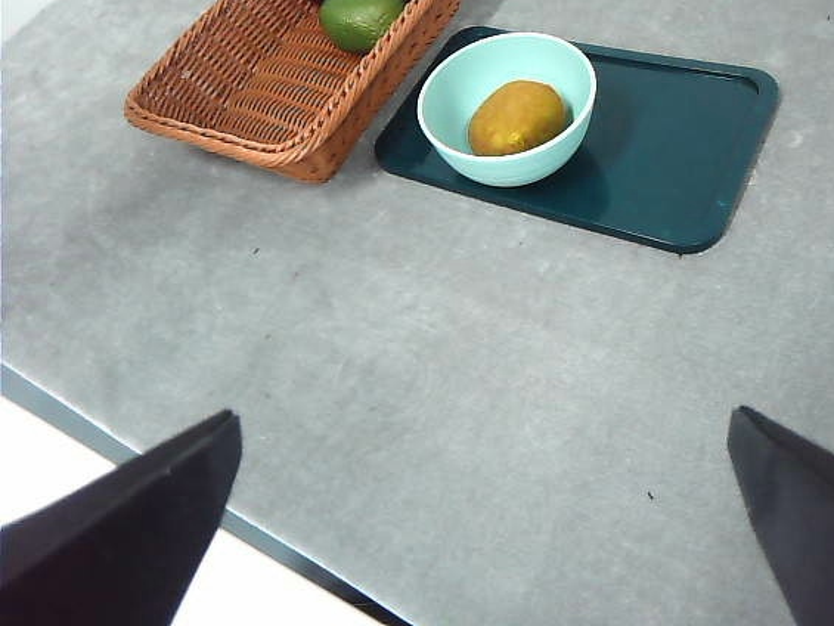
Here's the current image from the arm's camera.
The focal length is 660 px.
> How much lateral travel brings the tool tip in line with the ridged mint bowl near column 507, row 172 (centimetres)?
1.4 centimeters to the right
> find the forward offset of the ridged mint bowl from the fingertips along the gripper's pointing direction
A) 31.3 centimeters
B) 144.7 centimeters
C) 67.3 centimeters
A)
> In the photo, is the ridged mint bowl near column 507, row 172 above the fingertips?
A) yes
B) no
A)
